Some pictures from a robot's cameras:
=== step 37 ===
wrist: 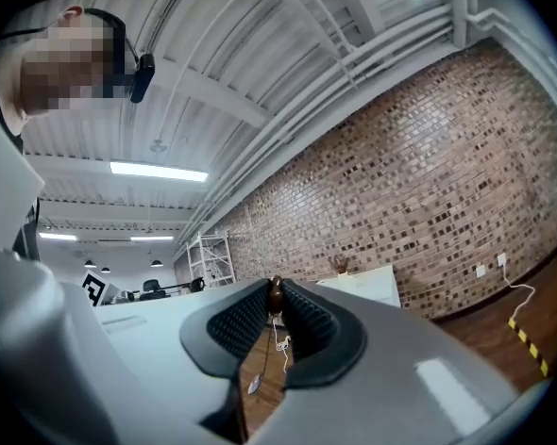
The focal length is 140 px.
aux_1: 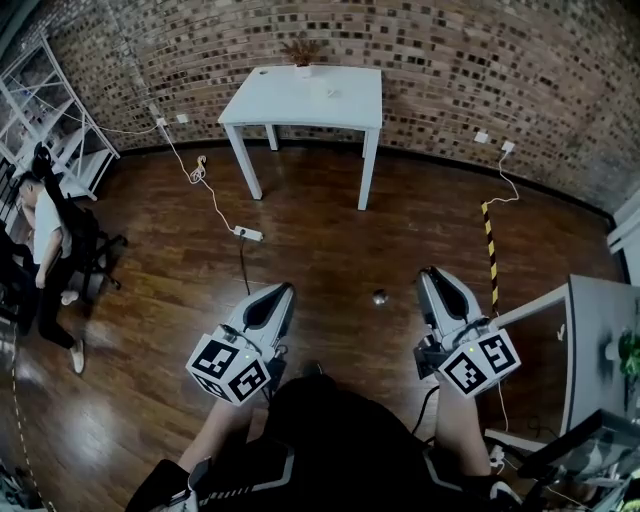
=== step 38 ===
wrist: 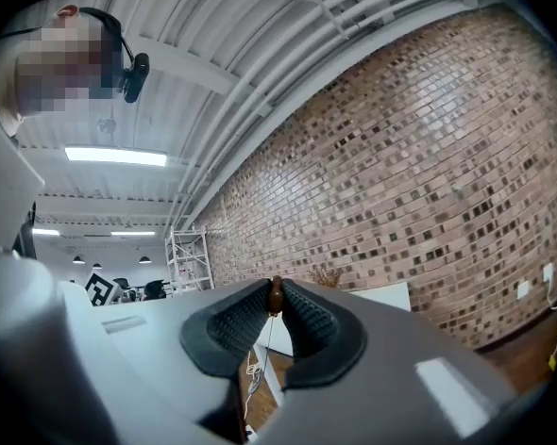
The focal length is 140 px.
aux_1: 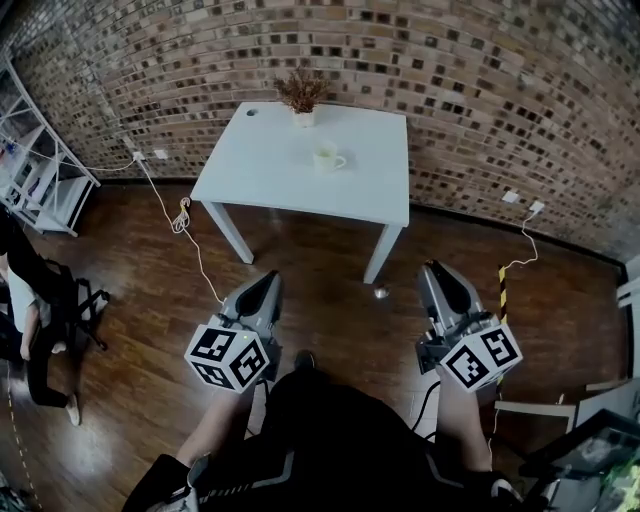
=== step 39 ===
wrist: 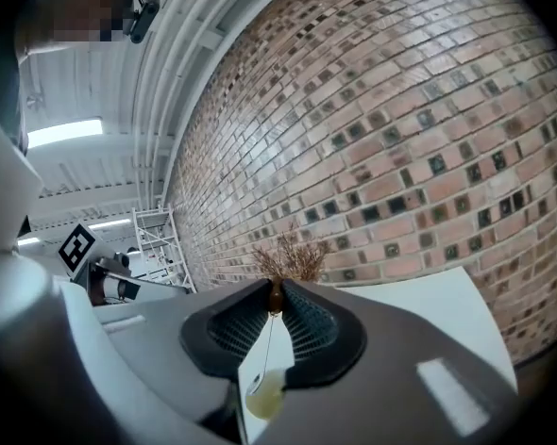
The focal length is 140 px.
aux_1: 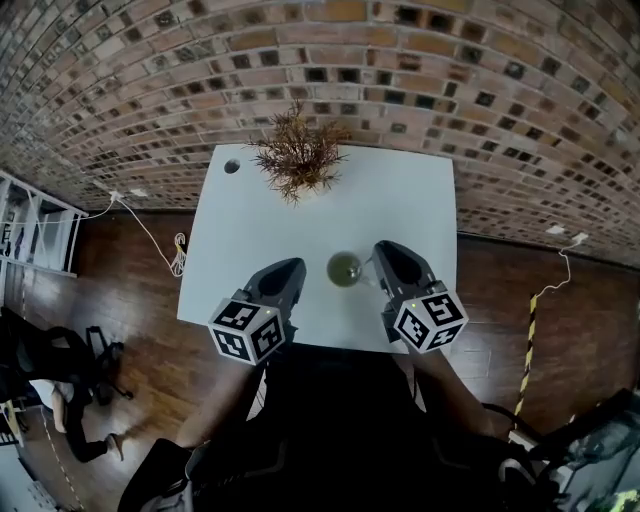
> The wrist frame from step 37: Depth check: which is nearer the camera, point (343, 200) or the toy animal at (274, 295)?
The toy animal at (274, 295).
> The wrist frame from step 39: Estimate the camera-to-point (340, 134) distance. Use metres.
About 0.37 metres.
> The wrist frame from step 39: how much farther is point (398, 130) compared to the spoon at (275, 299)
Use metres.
About 0.16 metres.
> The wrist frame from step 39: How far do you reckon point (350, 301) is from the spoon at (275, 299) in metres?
About 0.05 metres.
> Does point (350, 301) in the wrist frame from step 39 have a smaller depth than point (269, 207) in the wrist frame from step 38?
Yes.
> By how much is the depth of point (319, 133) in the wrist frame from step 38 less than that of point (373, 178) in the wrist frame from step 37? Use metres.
0.20 metres.
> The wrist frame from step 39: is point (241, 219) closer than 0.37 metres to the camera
No.
